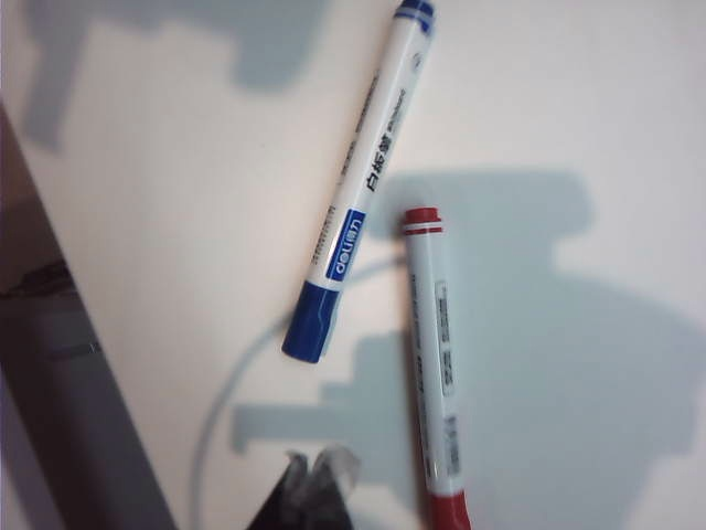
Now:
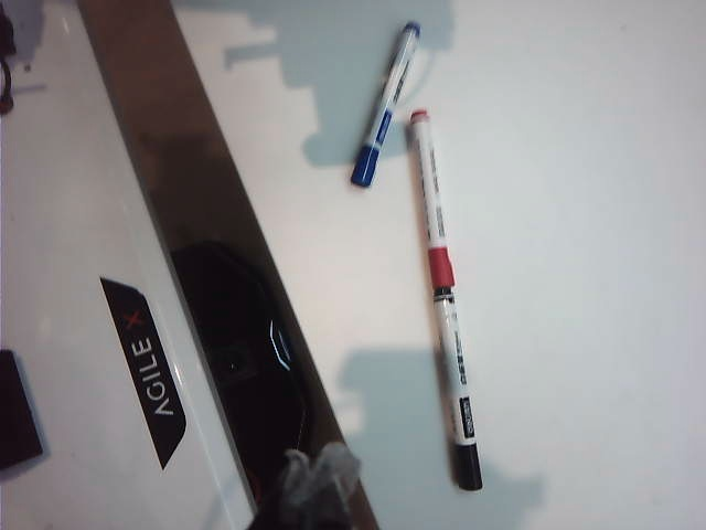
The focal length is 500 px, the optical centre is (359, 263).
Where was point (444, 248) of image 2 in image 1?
[458, 502]
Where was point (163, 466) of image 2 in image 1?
out of view
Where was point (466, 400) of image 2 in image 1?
out of view
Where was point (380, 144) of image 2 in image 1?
[338, 283]
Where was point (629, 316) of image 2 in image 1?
out of view
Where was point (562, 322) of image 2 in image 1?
out of view
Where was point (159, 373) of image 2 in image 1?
out of view
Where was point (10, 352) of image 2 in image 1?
out of view
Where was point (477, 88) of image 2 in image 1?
[548, 151]
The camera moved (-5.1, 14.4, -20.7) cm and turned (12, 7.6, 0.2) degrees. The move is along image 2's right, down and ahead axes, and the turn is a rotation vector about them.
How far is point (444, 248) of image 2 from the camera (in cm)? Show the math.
Same point in image 1: (458, 502)
Lens distortion: small
Corrected for the turn = (458, 502) rotated by (-12, -7.6, -0.2) degrees = (400, 641)
Shift in y = 641 − 248 = 393 px
Pixels from centre = 641 − 263 = 378 px
Depth = (focal length × move down − pixels from centre × move ahead) ÷ shift = (500 × 14.4 − 378 × (-20.7)) ÷ 393 = (7200 − (-7824.6)) ÷ 393 = 15024.6 ÷ 393 = 38.2 cm
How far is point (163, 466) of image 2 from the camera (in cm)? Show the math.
Same point in image 1: out of view, so can't triangulate
Estimated depth ≈ 36.4 cm
